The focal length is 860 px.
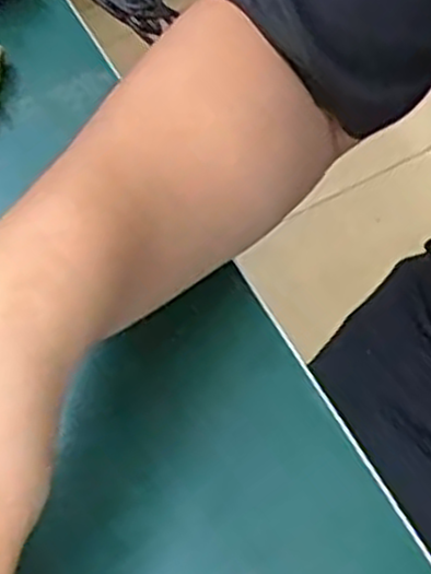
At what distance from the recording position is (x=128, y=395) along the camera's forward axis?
1.109 feet

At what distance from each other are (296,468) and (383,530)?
3.8cm

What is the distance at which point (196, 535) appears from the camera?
324 millimetres

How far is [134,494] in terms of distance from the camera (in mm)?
330

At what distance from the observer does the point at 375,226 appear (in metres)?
0.591

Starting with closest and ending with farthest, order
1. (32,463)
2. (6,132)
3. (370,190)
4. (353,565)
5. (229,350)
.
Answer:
1. (32,463)
2. (353,565)
3. (229,350)
4. (6,132)
5. (370,190)

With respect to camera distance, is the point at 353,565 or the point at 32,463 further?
the point at 353,565

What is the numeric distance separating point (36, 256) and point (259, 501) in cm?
13.2

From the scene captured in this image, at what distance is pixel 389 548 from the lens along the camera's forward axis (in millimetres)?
316

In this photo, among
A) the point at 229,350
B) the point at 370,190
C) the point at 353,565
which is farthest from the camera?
the point at 370,190

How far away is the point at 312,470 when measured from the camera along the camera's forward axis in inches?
13.11

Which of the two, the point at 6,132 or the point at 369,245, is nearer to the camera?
the point at 6,132

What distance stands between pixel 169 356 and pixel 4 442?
11.6 centimetres

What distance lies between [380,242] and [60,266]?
37.2 centimetres

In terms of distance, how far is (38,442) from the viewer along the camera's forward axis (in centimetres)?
24.2

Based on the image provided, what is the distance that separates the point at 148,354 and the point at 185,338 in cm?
1.6

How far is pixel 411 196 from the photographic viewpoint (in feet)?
1.942

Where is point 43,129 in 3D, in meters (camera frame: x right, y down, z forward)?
(-0.088, -0.080, 0.433)

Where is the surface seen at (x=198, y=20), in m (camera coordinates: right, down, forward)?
(-0.008, -0.120, 0.383)

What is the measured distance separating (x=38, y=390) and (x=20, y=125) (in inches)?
8.78

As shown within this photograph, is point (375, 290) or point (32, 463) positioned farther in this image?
point (375, 290)

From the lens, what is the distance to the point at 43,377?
24.5 cm

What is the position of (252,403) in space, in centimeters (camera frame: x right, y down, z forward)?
(1.4, 4.6, 34.4)
